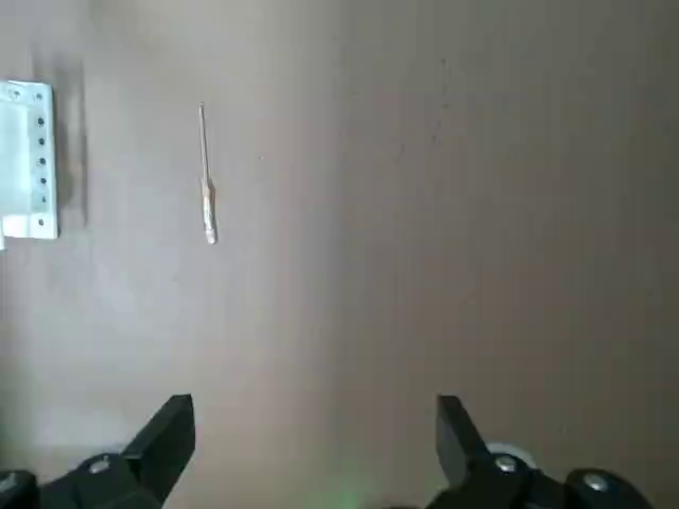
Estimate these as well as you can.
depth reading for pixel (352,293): 598 millimetres.
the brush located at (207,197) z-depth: 582 millimetres.
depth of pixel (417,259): 582 millimetres.
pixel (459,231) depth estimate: 570 millimetres.
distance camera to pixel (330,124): 556 millimetres.
